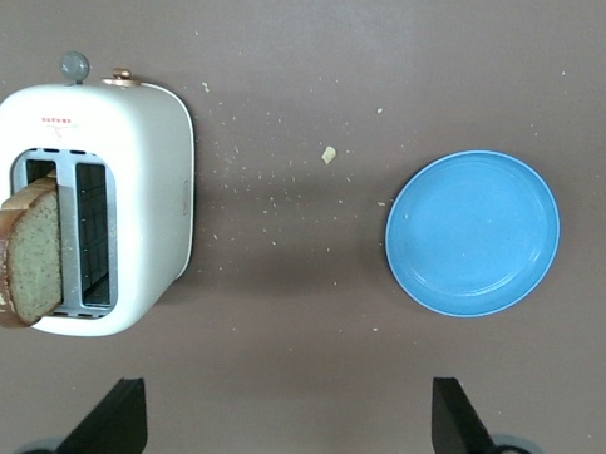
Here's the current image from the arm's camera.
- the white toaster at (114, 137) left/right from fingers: left 15.8 cm
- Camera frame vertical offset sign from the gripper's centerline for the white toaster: up
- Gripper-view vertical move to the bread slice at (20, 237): up
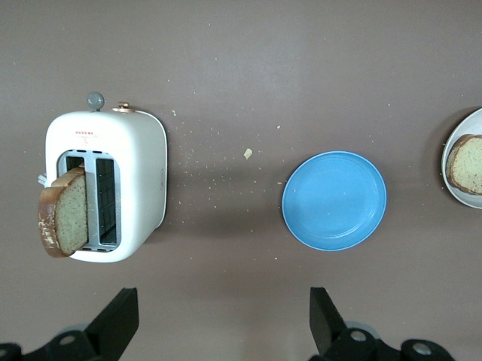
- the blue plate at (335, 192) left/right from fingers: right 18.7 cm
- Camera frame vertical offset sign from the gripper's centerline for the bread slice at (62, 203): up
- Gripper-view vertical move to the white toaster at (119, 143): up
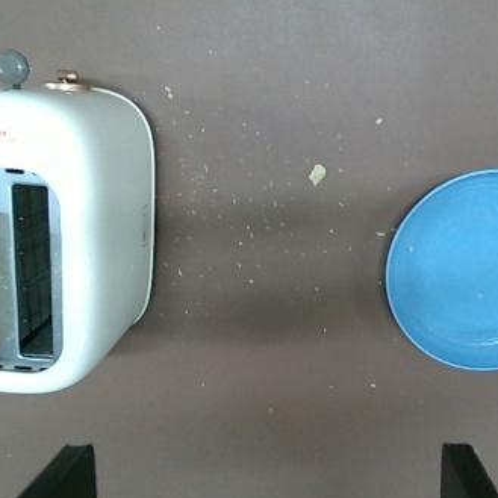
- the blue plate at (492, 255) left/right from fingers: right 18.8 cm
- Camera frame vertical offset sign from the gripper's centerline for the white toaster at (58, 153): up
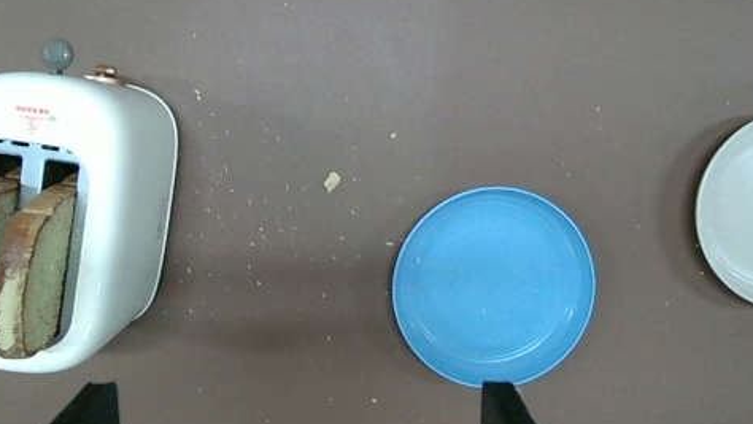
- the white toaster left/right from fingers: left 19.7 cm
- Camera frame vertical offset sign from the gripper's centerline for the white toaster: up
